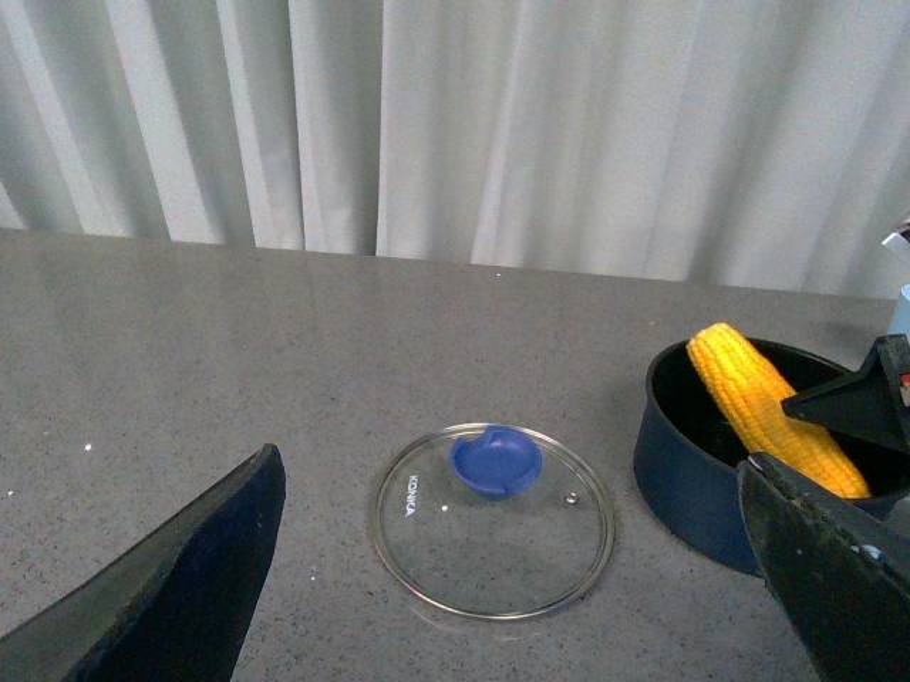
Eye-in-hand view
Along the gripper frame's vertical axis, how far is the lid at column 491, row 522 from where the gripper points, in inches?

down by 9.1 inches

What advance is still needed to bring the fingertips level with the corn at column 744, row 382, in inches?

roughly 9.0 inches

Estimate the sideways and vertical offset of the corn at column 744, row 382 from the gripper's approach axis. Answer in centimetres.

right by 18.0 centimetres, down by 13.3 centimetres

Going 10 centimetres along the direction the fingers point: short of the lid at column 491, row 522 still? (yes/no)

yes

